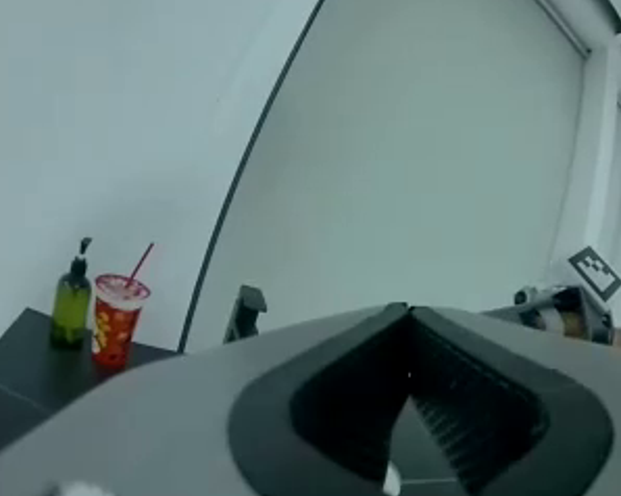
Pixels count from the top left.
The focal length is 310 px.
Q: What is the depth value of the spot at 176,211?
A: Approximately 68.5 centimetres.
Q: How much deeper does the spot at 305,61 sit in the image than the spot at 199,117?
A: Approximately 16.7 centimetres.
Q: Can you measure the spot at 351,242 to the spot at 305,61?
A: Approximately 56.5 centimetres.
